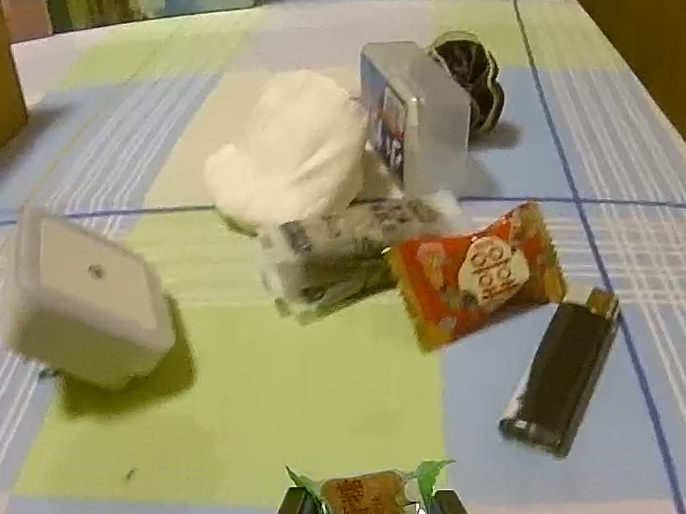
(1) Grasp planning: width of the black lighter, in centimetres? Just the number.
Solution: 2.3
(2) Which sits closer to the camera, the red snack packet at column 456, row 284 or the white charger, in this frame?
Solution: white charger
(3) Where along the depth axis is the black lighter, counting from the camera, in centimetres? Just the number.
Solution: 22.3
